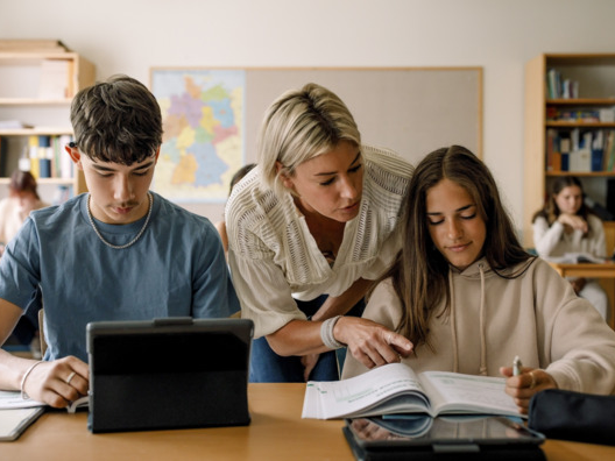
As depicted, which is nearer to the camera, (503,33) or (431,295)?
(431,295)

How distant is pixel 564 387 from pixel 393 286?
0.53m

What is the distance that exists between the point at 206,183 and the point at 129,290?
3773mm

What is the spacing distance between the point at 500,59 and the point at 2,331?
4573mm

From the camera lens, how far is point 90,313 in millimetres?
1362

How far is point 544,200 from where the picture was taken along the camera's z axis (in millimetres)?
4890

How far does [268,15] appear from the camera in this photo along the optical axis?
16.6 feet

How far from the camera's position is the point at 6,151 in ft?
16.5

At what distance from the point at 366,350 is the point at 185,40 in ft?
13.9

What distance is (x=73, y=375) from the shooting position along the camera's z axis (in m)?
1.09

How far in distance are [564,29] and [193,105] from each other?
2901 millimetres

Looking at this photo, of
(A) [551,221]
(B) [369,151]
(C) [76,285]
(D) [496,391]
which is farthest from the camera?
(A) [551,221]

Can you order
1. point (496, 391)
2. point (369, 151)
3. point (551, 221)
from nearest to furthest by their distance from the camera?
point (496, 391), point (369, 151), point (551, 221)

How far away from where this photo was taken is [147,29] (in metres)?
5.09

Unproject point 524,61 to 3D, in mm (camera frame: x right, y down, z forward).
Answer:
(1668, -1302, 5108)

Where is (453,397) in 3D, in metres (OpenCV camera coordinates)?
(0.23, 0.27, 1.06)

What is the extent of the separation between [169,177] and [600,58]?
339cm

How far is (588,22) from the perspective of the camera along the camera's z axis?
5113 mm

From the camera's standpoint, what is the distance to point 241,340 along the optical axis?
1000 millimetres

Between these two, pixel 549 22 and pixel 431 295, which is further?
pixel 549 22

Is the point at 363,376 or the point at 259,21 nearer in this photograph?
the point at 363,376

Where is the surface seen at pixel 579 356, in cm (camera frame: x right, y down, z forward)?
(51, 24, 125)

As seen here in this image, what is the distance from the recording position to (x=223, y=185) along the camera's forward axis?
512cm
